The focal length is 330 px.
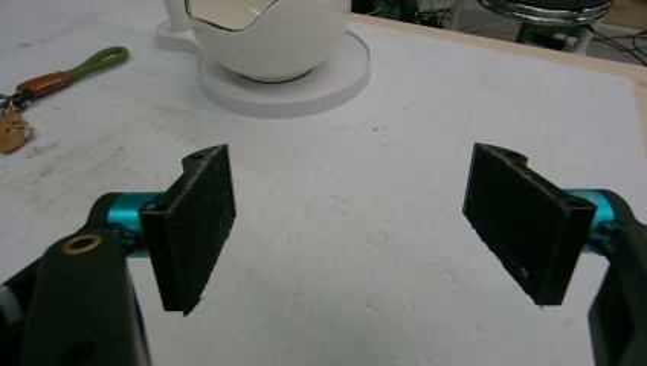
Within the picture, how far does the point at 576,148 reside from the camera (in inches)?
9.63

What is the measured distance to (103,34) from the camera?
400 mm

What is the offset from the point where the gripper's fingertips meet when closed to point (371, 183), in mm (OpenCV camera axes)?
(24, -6, 112)

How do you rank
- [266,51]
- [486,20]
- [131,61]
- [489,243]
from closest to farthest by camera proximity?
1. [489,243]
2. [266,51]
3. [131,61]
4. [486,20]

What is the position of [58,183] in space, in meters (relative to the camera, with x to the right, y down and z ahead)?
(-0.184, 0.001, 0.230)

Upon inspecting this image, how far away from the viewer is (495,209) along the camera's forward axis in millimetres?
96

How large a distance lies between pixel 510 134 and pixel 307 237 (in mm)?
180

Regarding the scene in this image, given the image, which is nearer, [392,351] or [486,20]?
[392,351]

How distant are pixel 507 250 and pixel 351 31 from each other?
35.9cm

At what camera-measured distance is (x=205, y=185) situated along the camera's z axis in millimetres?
91

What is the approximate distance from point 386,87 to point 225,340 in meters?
0.244

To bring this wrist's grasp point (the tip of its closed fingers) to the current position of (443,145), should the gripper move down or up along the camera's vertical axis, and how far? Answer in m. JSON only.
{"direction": "up", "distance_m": 0.034}

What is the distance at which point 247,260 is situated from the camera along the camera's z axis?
187 mm

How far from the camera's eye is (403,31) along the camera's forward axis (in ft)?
1.274

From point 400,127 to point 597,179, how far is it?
0.452 ft

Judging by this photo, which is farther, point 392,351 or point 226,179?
point 392,351

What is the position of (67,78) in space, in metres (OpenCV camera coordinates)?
(-0.243, -0.099, 0.313)

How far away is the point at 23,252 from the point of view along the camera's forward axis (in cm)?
19.3

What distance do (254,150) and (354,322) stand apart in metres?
0.144

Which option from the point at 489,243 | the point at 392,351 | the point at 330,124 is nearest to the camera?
the point at 489,243

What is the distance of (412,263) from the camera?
0.602 ft

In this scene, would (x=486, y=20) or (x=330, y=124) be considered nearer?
(x=330, y=124)

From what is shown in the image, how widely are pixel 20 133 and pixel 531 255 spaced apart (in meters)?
0.349

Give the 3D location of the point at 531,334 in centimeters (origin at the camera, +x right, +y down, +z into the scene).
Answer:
(9.9, 7.3, 15.7)

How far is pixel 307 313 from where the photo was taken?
6.53 inches

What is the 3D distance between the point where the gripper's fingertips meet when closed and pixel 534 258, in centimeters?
5.5

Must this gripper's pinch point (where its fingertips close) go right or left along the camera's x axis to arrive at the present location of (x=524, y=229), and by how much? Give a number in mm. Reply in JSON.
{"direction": "right", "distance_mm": 42}
